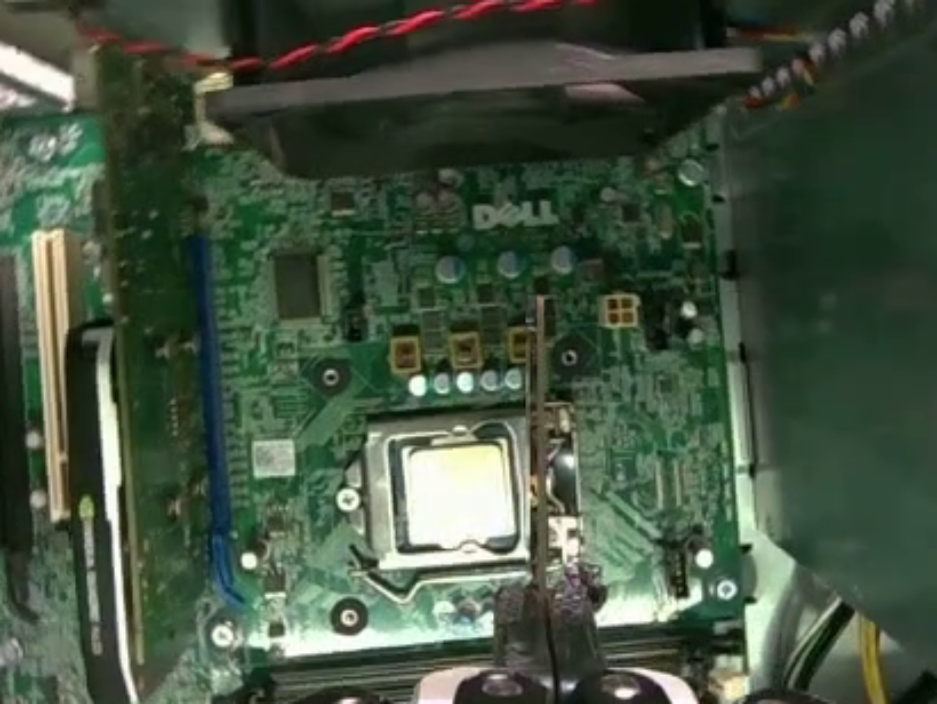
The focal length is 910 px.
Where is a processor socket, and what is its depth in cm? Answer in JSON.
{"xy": [446, 478], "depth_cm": 27.8}
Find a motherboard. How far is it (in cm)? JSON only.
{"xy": [252, 485], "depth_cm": 28.2}
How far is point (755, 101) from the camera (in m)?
0.26
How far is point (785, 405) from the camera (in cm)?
26.3
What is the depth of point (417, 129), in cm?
19.1
